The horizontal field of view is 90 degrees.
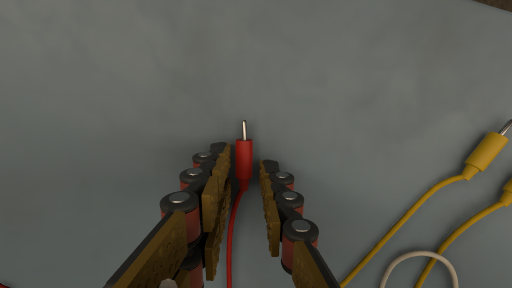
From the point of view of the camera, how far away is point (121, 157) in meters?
0.184

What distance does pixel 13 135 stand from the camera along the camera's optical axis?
0.587 ft

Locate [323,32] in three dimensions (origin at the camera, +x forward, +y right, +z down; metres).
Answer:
(0.170, 0.045, -0.074)

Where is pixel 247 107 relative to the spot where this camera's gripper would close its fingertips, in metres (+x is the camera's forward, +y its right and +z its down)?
(0.012, 0.001, -0.051)

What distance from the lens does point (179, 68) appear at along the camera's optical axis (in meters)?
0.172

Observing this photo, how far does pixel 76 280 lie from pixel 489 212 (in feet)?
1.051

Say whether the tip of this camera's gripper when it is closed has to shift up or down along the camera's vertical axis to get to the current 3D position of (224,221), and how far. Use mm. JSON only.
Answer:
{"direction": "down", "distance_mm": 20}

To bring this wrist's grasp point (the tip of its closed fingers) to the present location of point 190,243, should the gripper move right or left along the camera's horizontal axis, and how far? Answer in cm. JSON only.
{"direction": "left", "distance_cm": 1.8}

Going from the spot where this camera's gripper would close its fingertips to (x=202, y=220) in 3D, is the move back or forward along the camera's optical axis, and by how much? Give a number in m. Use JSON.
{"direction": "back", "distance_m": 0.049}

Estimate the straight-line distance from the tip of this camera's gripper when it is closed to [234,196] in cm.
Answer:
3.0

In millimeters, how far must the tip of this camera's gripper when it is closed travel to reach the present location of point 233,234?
55

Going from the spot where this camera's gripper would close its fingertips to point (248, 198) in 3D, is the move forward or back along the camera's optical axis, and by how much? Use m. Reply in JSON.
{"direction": "forward", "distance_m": 0.026}

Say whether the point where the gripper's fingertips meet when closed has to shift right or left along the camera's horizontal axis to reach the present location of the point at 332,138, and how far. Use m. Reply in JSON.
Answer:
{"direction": "right", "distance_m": 0.063}

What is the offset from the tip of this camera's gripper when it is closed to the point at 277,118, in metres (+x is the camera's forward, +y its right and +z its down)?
(0.014, 0.023, -0.044)

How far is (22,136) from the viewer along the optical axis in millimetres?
179

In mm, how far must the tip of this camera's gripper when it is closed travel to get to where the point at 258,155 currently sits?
27

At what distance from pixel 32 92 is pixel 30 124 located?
0.022m

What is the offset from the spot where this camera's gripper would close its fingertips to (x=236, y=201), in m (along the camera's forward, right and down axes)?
(0.018, -0.007, 0.016)

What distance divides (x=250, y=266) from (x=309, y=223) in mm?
119

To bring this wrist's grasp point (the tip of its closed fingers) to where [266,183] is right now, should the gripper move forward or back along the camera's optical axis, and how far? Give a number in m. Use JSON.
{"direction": "back", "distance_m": 0.021}
